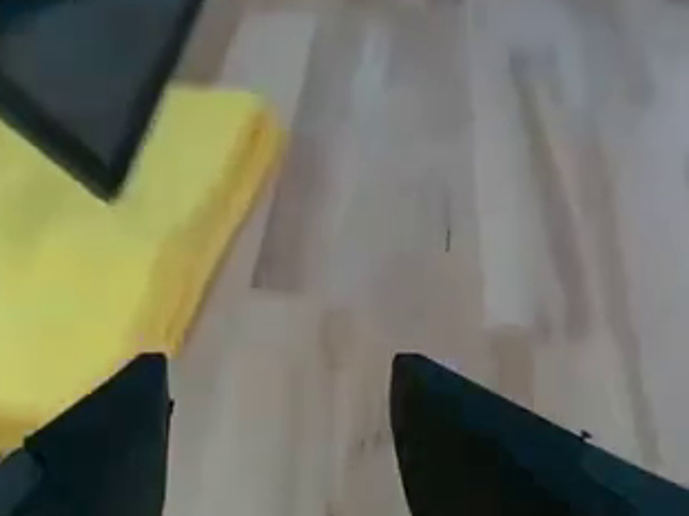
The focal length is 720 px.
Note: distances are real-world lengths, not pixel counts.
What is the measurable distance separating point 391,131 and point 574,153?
0.085 metres

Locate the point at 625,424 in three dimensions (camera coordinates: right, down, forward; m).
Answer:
(0.090, 0.054, 0.250)

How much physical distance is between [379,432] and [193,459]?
6.2cm

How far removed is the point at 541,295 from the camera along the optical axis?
0.289 metres

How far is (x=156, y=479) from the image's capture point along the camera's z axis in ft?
0.299

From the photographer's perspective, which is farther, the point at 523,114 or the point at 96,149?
the point at 523,114

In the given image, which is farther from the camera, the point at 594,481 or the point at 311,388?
the point at 311,388

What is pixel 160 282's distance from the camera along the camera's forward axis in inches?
10.55

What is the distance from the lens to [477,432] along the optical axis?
3.20 inches

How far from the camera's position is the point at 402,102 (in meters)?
0.382

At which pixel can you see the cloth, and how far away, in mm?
(16, 284), 254 mm

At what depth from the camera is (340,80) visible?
0.395 metres

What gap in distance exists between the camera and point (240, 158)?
0.325m

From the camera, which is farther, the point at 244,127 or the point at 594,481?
the point at 244,127

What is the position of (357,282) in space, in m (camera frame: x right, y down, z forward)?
(0.004, 0.010, 0.289)

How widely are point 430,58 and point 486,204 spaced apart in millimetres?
126

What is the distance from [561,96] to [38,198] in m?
0.265

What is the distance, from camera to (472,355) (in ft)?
0.875
